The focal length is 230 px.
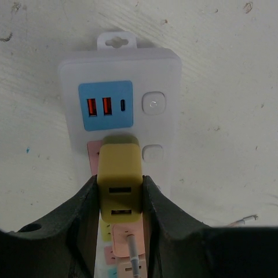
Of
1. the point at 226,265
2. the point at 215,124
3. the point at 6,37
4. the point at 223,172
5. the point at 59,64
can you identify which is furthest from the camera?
the point at 223,172

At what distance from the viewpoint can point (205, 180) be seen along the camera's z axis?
256mm

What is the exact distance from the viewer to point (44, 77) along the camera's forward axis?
0.17 m

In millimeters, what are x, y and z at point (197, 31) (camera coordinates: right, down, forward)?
(46, -85, 178)

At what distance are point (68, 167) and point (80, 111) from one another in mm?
89

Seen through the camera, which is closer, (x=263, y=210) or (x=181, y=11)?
(x=181, y=11)

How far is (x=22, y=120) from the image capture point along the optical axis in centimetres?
18.3

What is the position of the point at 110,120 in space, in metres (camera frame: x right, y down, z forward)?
(-0.019, -0.012, 0.148)

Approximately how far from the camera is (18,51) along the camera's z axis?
160mm

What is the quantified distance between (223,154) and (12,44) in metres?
0.22

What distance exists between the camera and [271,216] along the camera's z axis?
1.033 ft

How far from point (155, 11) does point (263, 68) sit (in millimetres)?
113

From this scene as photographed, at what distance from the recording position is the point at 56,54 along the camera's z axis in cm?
16.6

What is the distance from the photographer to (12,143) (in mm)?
190

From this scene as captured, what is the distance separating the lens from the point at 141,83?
13.7 cm

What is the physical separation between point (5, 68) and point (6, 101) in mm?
26

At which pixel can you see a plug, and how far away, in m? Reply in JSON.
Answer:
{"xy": [118, 170], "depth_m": 0.131}
